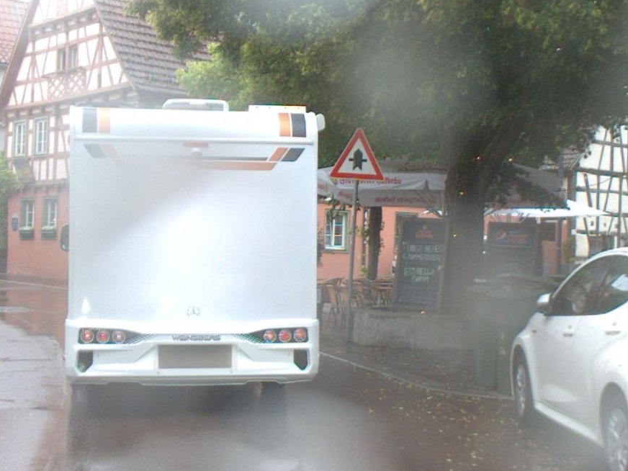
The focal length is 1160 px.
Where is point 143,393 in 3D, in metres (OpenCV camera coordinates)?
(-1.43, 1.27, 9.75)

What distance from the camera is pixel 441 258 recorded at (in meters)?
16.8

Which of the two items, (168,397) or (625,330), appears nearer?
(625,330)

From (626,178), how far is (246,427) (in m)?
41.6

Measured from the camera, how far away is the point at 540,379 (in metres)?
9.35

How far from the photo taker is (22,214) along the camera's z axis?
39.4 m

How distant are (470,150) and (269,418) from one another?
849 cm

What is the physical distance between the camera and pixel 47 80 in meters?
37.7

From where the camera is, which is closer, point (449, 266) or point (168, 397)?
point (168, 397)

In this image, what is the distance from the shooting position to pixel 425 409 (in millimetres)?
10610

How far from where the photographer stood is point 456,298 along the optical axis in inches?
672

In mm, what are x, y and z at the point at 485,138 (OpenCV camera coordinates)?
(2588, -1396, 17631)

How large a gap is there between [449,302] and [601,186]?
3234 centimetres

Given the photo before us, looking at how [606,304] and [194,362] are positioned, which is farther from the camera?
[194,362]

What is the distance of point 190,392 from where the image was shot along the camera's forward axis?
32.4ft

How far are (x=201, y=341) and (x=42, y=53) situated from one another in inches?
1186

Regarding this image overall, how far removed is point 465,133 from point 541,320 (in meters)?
8.26

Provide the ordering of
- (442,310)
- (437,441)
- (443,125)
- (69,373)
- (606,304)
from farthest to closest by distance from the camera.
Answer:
(443,125) → (442,310) → (69,373) → (437,441) → (606,304)

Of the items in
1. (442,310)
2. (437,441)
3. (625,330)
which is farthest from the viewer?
(442,310)

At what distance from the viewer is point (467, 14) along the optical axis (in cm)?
1282

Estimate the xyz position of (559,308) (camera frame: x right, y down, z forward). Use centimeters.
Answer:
(195, 55, 929)

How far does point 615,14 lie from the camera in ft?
41.4

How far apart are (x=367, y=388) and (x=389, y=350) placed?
4.29m
